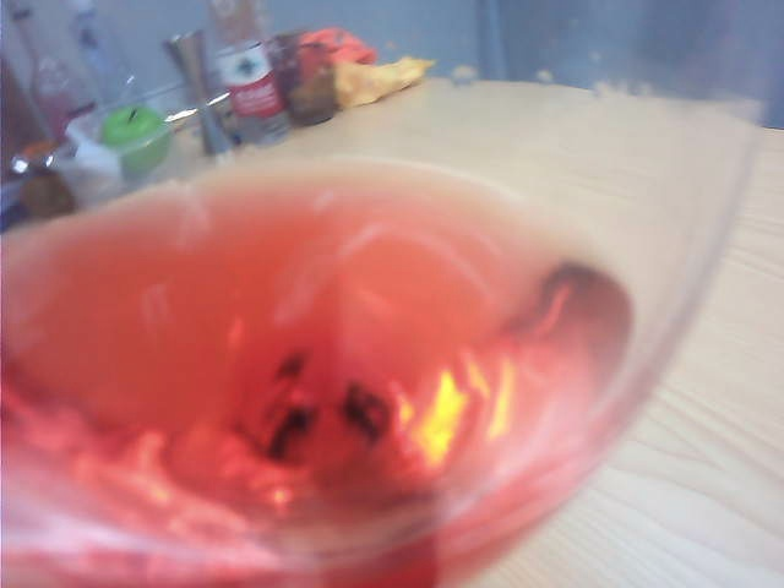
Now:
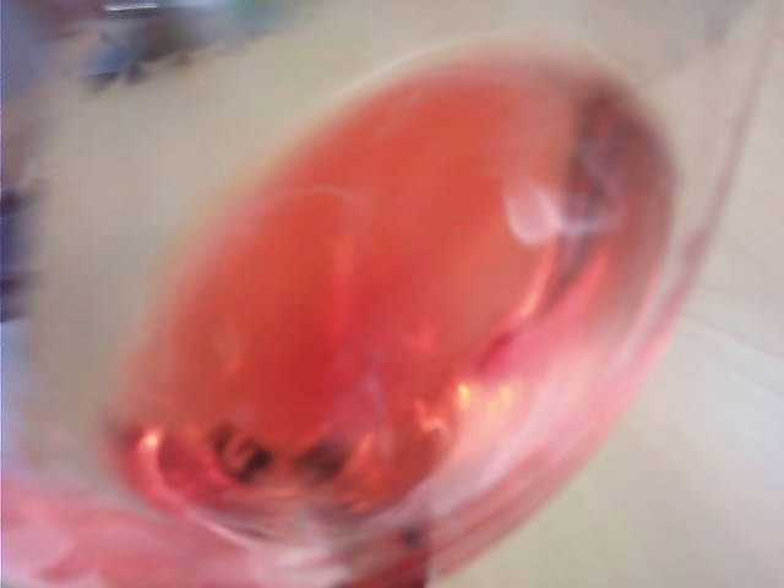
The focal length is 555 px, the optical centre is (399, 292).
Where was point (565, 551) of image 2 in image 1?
out of view
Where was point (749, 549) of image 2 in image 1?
out of view
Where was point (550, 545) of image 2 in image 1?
out of view
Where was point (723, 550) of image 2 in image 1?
out of view
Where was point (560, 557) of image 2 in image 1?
out of view
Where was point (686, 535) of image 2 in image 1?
out of view
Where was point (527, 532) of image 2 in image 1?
out of view
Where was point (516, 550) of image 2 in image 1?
out of view
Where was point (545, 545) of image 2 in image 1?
out of view
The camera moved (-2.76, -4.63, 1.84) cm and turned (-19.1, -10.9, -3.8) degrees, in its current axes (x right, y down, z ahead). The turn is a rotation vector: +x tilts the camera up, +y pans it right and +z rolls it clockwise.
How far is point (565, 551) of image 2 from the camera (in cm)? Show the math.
In image 1: out of view, so can't triangulate
Estimated depth: about 22.1 cm
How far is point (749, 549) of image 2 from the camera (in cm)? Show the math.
In image 1: out of view, so can't triangulate
Estimated depth: about 20.4 cm
